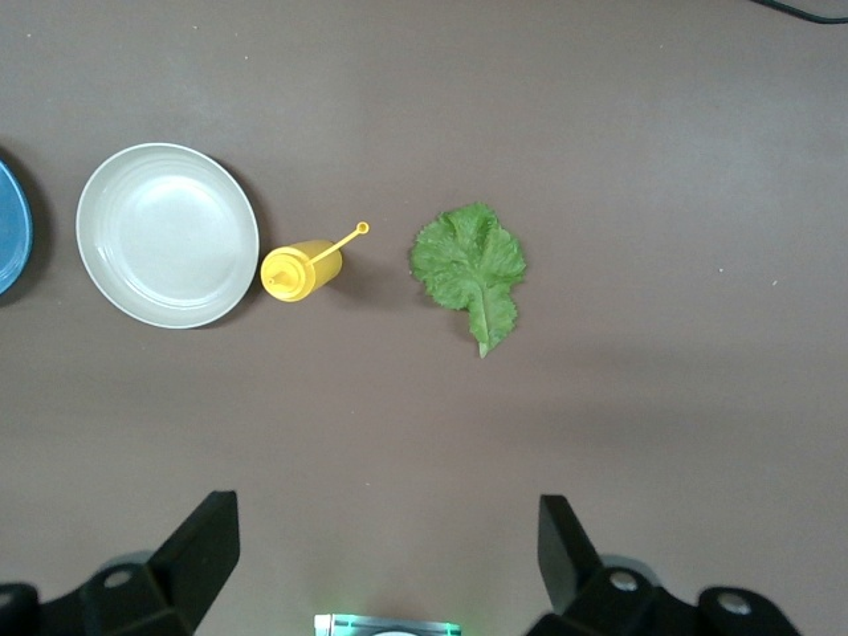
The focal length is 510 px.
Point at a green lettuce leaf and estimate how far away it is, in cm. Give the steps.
Position in the image: (467, 259)
Endpoints: (435, 221), (515, 318)
Size in the image = sqrt((515 - 435)**2 + (318 - 221)**2) = 126 px
Real size ~ 14.1 cm
Depth = focal length * real size / size in the image = 510 * 14.1 / 126 = 57.1 cm
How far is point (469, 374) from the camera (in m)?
0.606
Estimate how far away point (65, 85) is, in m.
0.540
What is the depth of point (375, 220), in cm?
56.9
